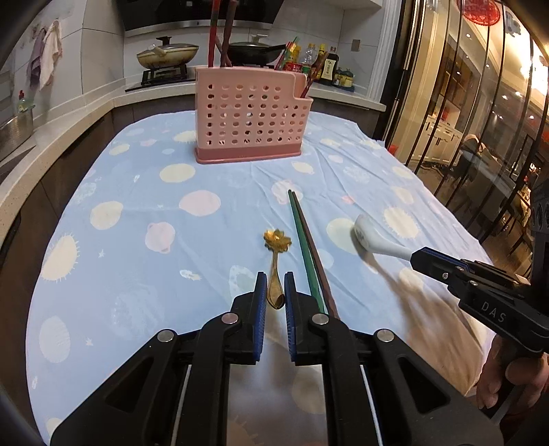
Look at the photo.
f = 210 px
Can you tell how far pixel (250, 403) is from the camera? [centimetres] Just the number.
10.0
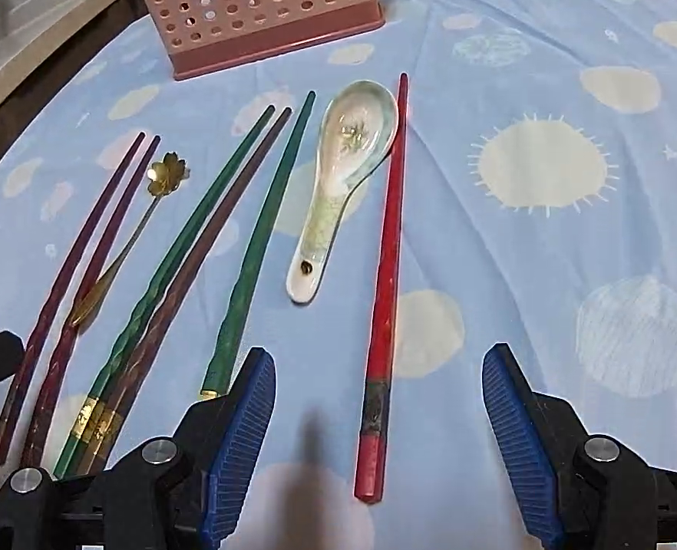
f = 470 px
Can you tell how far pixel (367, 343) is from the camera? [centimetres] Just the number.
16.5
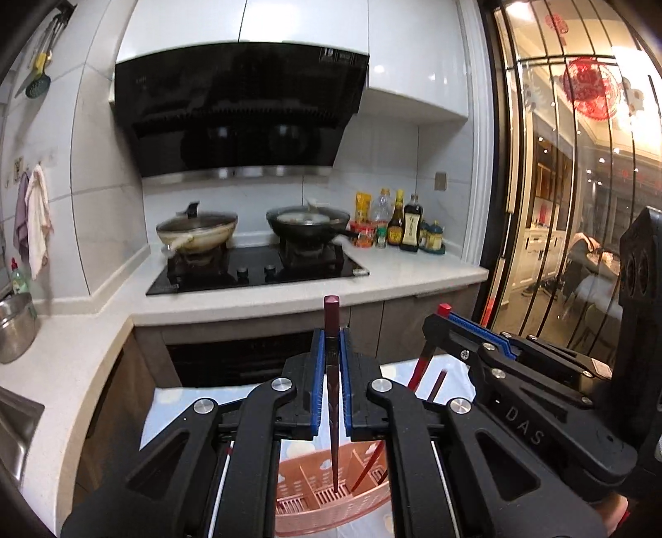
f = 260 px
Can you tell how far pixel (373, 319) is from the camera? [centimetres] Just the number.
83.0
